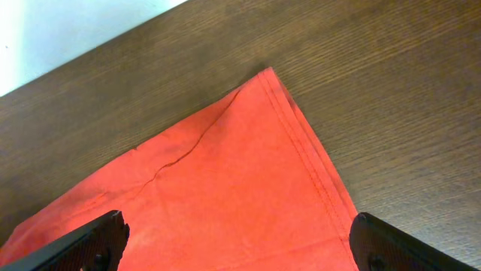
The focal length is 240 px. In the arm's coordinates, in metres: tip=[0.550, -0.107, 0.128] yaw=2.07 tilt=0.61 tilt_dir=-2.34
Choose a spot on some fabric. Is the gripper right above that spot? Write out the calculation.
Fabric: pixel (228, 193)
Spot straight below the gripper: (268, 195)
Gap right in the image ≈ -0.038 m
Gap up in the image ≈ 0.000 m
Image right, in the arm's axes = (cos(yaw), sin(yaw)) = (cos(2.07), sin(2.07)) = (-0.479, 0.878)
Image up, in the arm's axes = (-sin(yaw), cos(yaw)) = (-0.878, -0.479)
Move = gap right * image right + gap up * image up = -0.038 * (-0.479, 0.878) + 0.000 * (-0.878, -0.479) = (0.018, -0.033) m
Goal = tip + move = (0.550, -0.107) + (0.018, -0.033) = (0.568, -0.140) m
Length of the move = sqrt(0.018^2 + (-0.033)^2) = 0.038 m
Lined up (within 0.02 m)? 0.038 >= 0.02, so no
